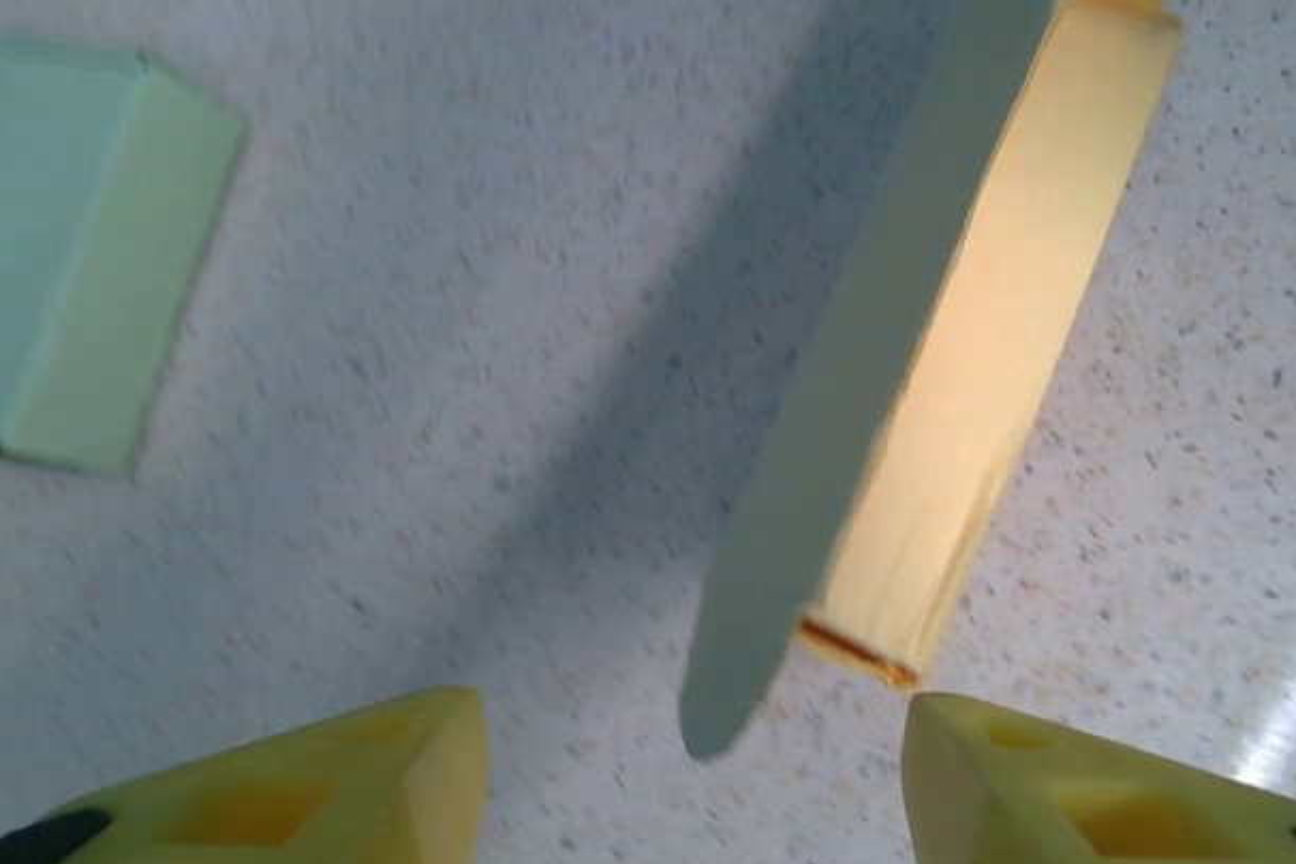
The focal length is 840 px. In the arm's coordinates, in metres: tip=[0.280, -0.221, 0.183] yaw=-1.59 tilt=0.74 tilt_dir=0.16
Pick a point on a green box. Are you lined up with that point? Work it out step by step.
Green box: pixel (118, 155)
Spot straight below the gripper: (784, 676)
Gap right in the picture ≈ -0.227 m
Gap up in the picture ≈ 0.175 m
Picture right, in the arm's axes = (cos(yaw), sin(yaw)) = (cos(-1.59), sin(-1.59)) = (-0.019, -1.000)
Picture up, in the arm's axes = (-sin(yaw), cos(yaw)) = (1.000, -0.019)
Move = gap right × picture right + gap up × picture up = -0.227 × (-0.019, -1.000) + 0.175 × (1.000, -0.019) = (0.179, 0.224) m
New position = tip + move = (0.280, -0.221) + (0.179, 0.224) = (0.459, 0.003) m
Distance to move = √(0.179² + 0.224²) = 0.287 m
Lined up (within 0.02 m)? 0.287 ≥ 0.02, so no
